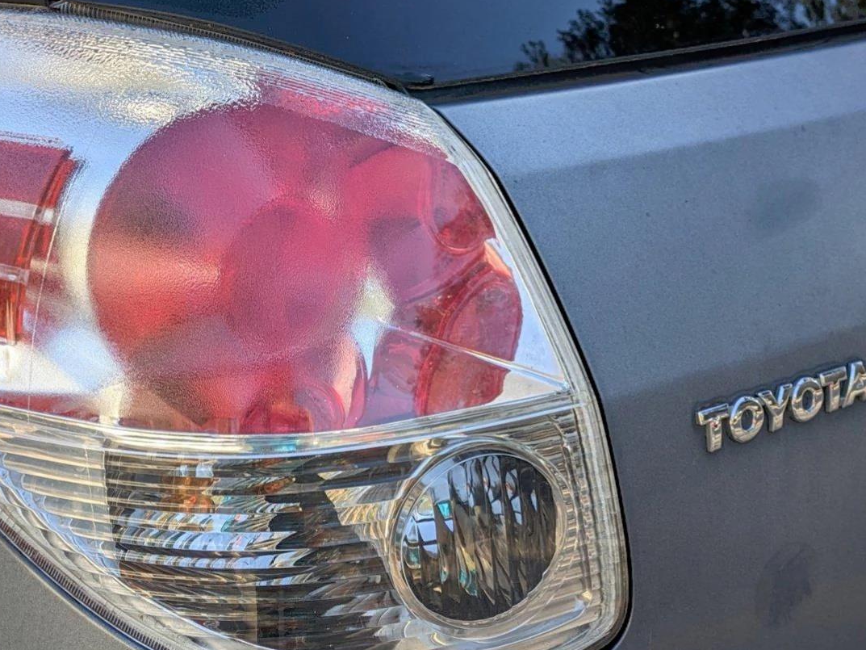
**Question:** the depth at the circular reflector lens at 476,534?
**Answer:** about 81.5 cm

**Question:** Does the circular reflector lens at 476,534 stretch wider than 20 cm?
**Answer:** no

